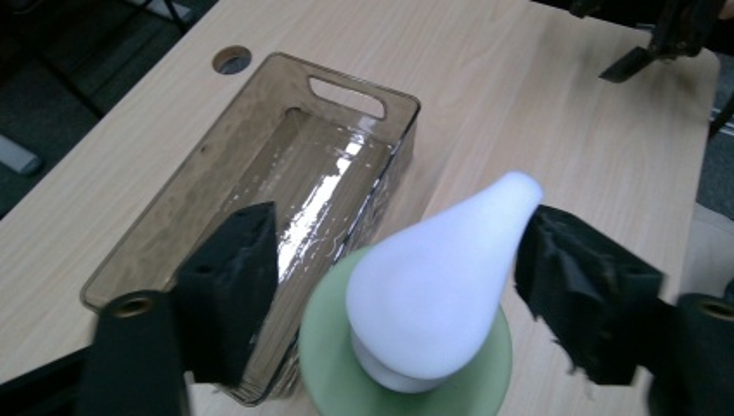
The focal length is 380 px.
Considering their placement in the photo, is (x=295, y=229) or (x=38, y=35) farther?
(x=38, y=35)

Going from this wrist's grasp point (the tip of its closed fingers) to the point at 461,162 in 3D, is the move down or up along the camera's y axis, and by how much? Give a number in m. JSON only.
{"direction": "up", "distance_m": 0.052}

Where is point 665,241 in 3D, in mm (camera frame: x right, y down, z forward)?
(270, 31, 334)

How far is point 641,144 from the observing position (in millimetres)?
380

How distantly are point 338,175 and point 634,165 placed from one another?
0.295 m

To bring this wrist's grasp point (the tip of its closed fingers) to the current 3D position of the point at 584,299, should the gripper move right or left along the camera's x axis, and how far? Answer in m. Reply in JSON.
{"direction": "right", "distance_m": 0.032}

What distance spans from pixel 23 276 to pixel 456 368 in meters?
0.432

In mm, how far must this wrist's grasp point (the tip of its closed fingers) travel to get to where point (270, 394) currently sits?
191

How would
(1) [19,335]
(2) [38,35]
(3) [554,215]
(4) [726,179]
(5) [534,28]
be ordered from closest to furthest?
(3) [554,215], (1) [19,335], (5) [534,28], (4) [726,179], (2) [38,35]

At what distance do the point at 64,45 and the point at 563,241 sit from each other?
5.949 ft

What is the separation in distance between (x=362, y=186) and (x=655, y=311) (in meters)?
0.312

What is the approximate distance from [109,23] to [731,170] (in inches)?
82.59

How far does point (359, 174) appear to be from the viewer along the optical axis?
37.7 centimetres

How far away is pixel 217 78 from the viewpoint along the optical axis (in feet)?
1.460

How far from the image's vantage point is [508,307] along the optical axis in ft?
1.039

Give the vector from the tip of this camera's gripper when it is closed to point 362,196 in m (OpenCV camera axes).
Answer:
(-0.013, -0.017, 0.254)

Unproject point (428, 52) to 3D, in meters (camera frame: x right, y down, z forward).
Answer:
(0.076, -0.184, 0.446)

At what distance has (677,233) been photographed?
0.337 metres

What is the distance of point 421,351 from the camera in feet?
0.285

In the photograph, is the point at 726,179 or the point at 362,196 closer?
the point at 362,196

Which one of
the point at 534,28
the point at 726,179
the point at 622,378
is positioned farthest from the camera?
the point at 726,179

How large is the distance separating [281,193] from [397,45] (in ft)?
0.767

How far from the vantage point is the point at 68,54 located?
134.0 centimetres

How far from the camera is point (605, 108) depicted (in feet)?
1.319

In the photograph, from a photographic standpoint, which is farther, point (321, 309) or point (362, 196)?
point (362, 196)

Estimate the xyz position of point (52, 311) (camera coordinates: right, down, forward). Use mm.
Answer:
(-280, 93, 333)

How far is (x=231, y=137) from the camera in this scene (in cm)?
34.5
